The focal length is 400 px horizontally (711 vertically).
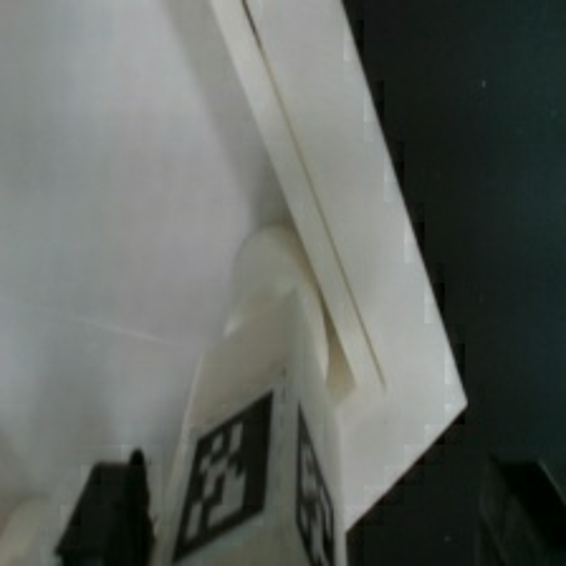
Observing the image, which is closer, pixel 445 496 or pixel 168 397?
pixel 168 397

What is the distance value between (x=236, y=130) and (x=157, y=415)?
72 mm

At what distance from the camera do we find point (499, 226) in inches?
6.00

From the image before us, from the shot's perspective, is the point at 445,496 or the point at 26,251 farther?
the point at 445,496

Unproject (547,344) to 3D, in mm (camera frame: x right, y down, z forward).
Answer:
(107, 15, 165)

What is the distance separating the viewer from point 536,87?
14.2 centimetres

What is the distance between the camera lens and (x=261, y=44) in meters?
0.107

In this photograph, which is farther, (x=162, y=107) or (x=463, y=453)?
(x=463, y=453)

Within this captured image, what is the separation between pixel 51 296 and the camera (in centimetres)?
14.8

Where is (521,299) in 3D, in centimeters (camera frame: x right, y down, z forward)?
(9.3, 0.5, 16.0)

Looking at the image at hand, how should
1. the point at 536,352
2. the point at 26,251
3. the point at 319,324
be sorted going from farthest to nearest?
the point at 536,352, the point at 26,251, the point at 319,324

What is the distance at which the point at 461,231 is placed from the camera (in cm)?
15.2

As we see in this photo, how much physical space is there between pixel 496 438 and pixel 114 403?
0.523ft

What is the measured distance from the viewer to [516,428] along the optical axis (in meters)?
0.173

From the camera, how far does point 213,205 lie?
0.469 feet

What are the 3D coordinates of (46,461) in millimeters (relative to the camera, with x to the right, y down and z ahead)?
(-98, 42, 162)

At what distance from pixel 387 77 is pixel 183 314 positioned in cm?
8.9

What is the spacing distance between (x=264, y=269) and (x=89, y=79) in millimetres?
68

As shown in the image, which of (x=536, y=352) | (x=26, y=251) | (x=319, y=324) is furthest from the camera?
(x=536, y=352)

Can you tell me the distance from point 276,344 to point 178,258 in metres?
0.075

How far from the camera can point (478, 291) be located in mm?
158

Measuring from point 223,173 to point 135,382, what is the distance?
0.060 meters

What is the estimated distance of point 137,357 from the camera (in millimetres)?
154
